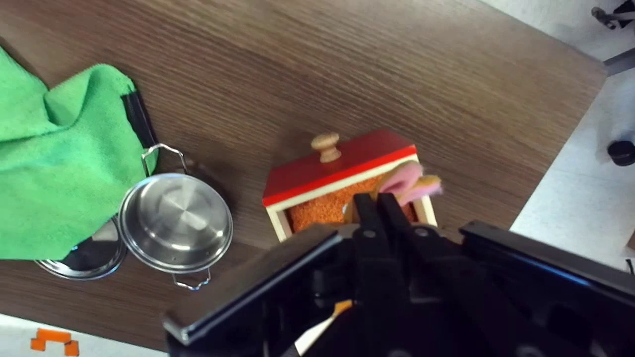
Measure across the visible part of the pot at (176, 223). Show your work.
Real size: about 9.4 cm
Edges: (145, 263), (201, 180)
Size in the image = sqrt((201 - 145)^2 + (263 - 180)^2) = 100 px
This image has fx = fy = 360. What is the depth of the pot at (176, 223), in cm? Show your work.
Distance from the camera = focal length * real size / size in the image = 360 * 9.4 / 100 = 33.8 cm
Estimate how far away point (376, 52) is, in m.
0.31
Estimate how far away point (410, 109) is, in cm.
33.5
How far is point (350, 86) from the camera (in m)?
0.32
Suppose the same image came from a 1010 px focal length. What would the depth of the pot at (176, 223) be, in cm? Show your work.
Distance from the camera = focal length * real size / size in the image = 1010 * 9.4 / 100 = 94.9 cm
